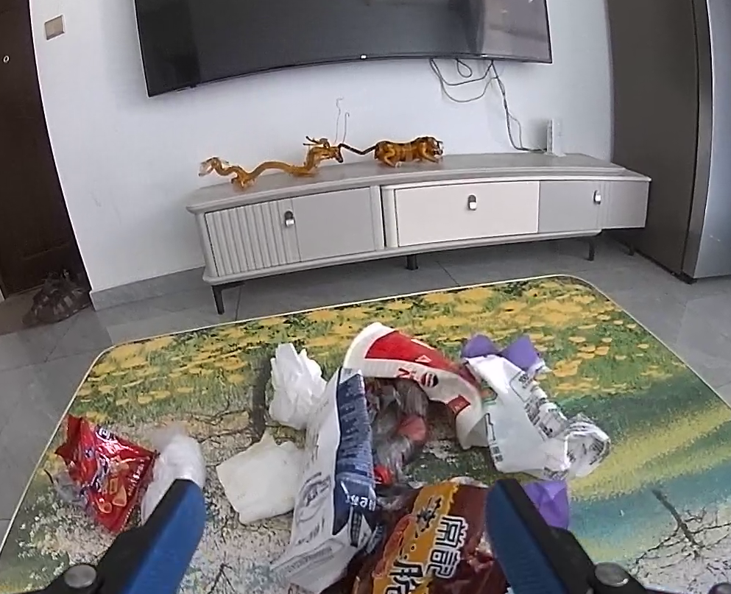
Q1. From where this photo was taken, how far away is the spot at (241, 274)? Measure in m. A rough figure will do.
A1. 1.5

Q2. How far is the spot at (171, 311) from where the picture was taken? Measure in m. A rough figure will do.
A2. 1.6

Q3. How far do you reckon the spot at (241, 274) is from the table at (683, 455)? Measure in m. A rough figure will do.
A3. 1.4

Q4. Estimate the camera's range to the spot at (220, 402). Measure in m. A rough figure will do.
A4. 0.4

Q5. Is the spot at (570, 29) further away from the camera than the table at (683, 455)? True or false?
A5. True

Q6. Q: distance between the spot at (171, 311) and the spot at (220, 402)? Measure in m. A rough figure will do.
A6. 1.4

